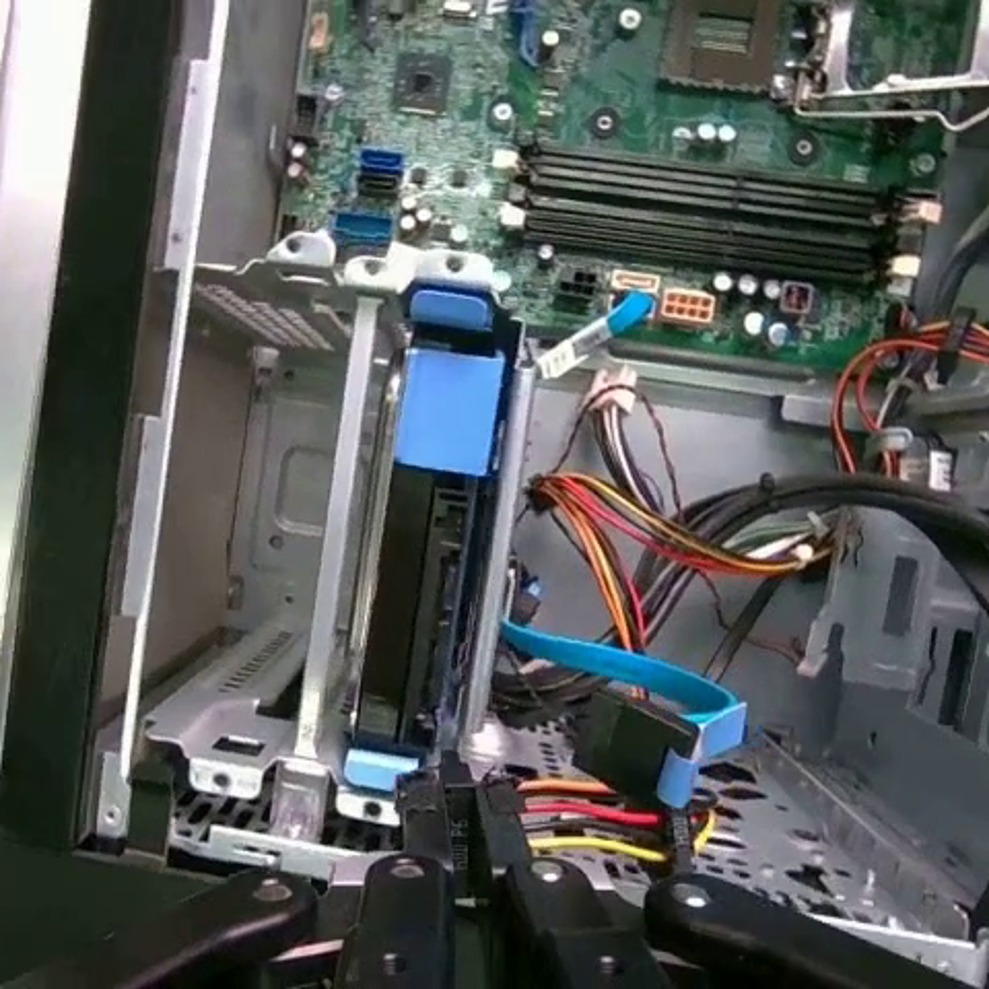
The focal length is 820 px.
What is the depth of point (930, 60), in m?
0.30
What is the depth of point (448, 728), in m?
0.20
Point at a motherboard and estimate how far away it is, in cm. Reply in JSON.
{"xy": [606, 145], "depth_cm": 31.2}
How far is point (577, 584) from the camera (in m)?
0.34
